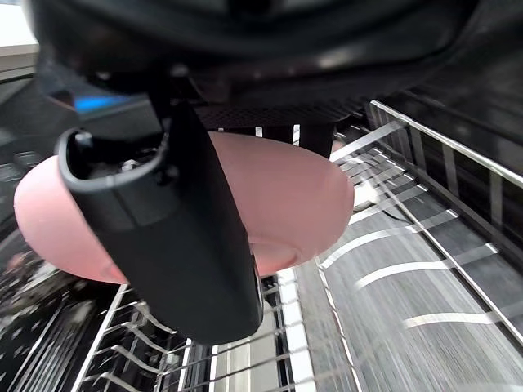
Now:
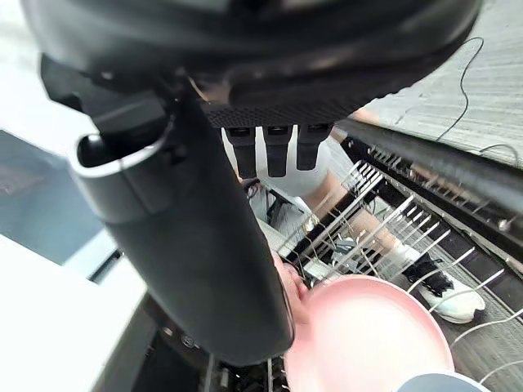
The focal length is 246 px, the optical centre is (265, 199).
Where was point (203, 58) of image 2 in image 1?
on the gripper
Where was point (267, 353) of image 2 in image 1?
on the gripper
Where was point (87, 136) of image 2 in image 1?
on the gripper
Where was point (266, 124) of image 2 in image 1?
on the gripper
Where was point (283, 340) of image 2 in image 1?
on the gripper
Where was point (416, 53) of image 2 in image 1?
on the gripper
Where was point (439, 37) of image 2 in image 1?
on the gripper
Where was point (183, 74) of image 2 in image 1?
on the gripper
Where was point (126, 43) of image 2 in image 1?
on the gripper
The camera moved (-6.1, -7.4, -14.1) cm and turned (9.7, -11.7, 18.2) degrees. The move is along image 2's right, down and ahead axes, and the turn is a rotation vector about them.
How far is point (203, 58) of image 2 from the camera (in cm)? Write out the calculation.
Same point in image 1: it moves with the camera, so can't triangulate
Depth by eye ≈ 4.2 cm
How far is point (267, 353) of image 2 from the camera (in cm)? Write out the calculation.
Same point in image 1: it moves with the camera, so can't triangulate
Depth by eye ≈ 7.6 cm
